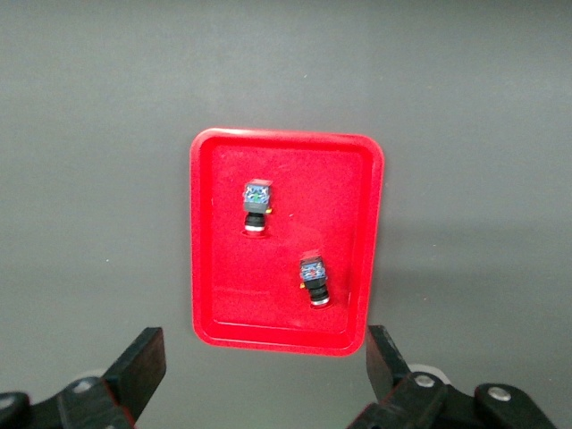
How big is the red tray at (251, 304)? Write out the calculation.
Real size ≈ 33.5 cm
Edge pixels: (273, 349), (288, 131)
Apparent size = √((288 - 273)² + (349 - 131)²) = 219 px
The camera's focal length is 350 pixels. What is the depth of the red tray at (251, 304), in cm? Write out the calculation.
Depth = focal length · real size / apparent size = 350 · 33.5 / 219 = 53.5 cm
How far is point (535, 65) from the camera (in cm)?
44.7
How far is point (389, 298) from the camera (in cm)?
53.1
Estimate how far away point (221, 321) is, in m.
0.560
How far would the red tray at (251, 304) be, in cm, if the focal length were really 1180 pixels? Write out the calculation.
Depth = focal length · real size / apparent size = 1180 · 33.5 / 219 = 180.5 cm
